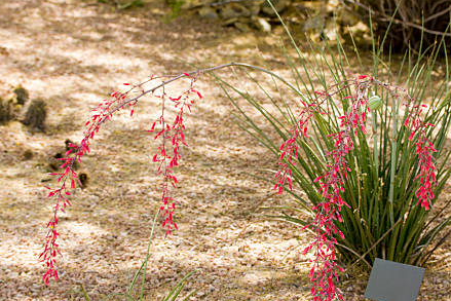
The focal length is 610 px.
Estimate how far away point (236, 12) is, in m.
4.855
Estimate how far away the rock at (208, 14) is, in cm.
490.6
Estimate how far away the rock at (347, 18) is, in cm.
465.6
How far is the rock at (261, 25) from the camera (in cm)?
469.9
